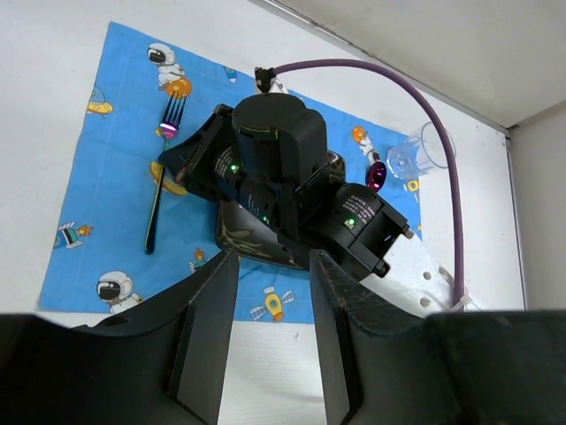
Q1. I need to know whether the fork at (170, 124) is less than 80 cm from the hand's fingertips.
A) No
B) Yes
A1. B

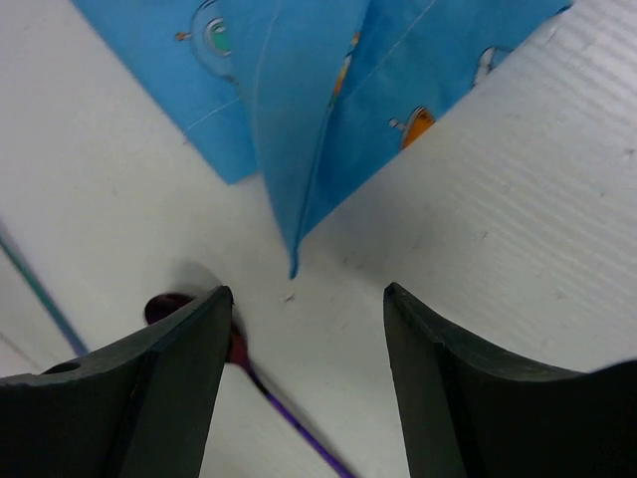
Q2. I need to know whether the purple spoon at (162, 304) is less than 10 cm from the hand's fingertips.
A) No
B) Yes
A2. B

